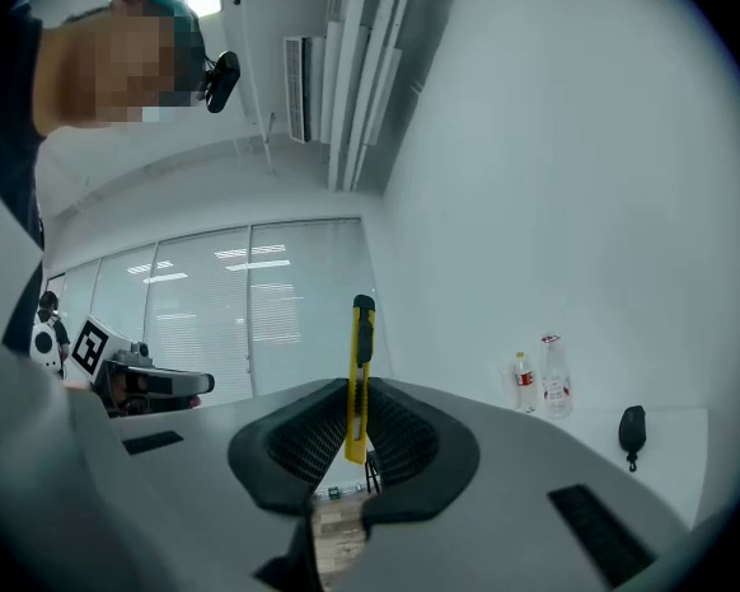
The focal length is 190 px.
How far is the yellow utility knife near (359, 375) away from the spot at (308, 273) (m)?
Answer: 1.603m
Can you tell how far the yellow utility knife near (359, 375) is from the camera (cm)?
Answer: 10.7cm
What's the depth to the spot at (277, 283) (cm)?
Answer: 152.4cm
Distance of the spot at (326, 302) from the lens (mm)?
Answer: 1567mm
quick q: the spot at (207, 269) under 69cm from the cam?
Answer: nope
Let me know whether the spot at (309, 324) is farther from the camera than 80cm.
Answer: yep
